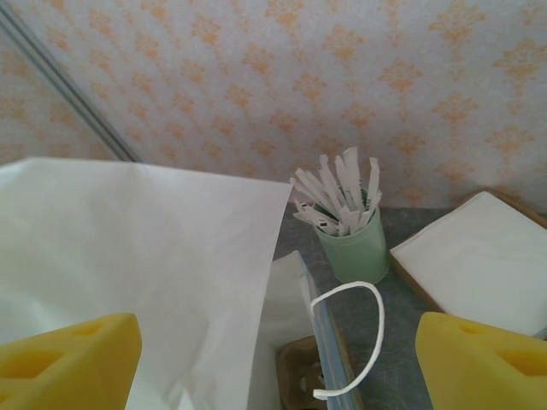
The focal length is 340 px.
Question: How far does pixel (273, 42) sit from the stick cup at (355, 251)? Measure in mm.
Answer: The distance is about 343 mm.

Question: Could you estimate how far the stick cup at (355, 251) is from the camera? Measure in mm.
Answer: Estimated at 510 mm.

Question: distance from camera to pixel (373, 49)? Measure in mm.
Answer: That's 462 mm.

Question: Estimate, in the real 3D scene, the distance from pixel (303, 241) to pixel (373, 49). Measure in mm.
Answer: Close to 389 mm.

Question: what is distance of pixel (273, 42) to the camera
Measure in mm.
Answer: Pixel (273, 42) sits about 509 mm away.

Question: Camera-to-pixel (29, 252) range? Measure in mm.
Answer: 157 mm.

